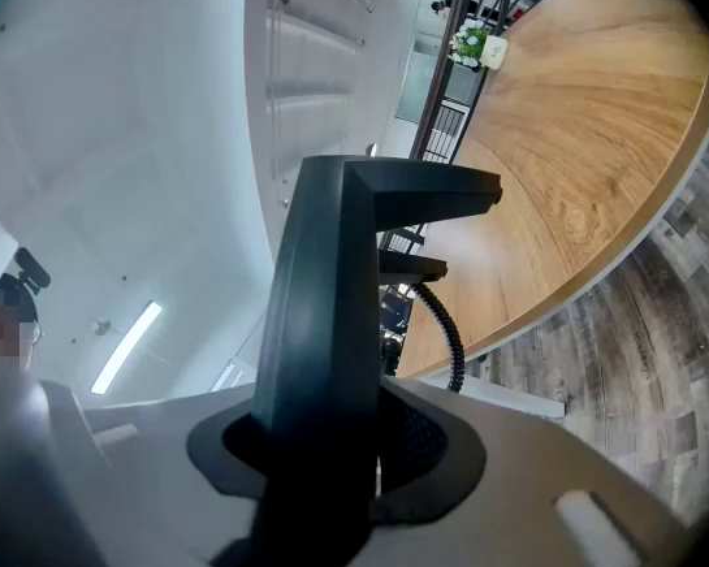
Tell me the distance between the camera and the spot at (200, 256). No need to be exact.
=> Approximately 2.4 m.
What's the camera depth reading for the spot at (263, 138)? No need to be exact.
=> Approximately 1.4 m.
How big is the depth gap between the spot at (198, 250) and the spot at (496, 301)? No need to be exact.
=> Approximately 2.0 m.
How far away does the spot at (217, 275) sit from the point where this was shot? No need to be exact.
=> Approximately 2.8 m.
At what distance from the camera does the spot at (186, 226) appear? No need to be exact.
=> Approximately 2.0 m.
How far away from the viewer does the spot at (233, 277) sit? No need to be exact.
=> Approximately 3.1 m.
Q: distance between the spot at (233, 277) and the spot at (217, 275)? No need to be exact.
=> Approximately 0.3 m.
